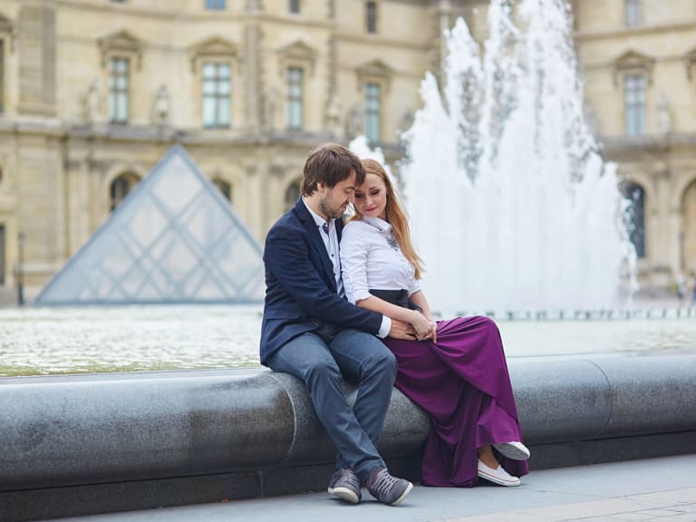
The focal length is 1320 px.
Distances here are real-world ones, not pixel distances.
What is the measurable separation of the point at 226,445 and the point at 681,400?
309 centimetres

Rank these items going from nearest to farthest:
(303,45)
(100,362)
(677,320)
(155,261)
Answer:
1. (100,362)
2. (677,320)
3. (155,261)
4. (303,45)

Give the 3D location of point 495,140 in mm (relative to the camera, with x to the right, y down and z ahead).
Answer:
(4955, -4041, 44401)

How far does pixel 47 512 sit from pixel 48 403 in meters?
0.56

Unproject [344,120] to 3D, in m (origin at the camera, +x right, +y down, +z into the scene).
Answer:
(-0.12, -5.08, 47.81)

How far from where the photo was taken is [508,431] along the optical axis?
22.6 ft

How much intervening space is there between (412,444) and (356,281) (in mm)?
930

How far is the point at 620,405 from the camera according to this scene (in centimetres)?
783

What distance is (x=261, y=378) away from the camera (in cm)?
679

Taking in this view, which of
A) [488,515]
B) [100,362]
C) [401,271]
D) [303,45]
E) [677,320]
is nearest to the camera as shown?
[488,515]

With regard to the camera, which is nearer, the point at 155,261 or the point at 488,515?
the point at 488,515

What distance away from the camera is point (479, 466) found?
7.03 metres

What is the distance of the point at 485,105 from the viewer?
4262 cm

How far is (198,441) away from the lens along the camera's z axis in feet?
21.1

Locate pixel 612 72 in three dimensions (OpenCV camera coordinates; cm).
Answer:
(973, -696, 4864)

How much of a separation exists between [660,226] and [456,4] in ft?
37.3

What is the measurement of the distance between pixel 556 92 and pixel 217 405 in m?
34.3

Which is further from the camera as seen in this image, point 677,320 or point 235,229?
point 235,229

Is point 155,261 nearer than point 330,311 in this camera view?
No

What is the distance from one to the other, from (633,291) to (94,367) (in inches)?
1365

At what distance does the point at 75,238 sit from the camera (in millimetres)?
41800

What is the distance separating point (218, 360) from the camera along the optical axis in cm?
1007

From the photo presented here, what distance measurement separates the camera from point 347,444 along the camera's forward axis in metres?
6.45
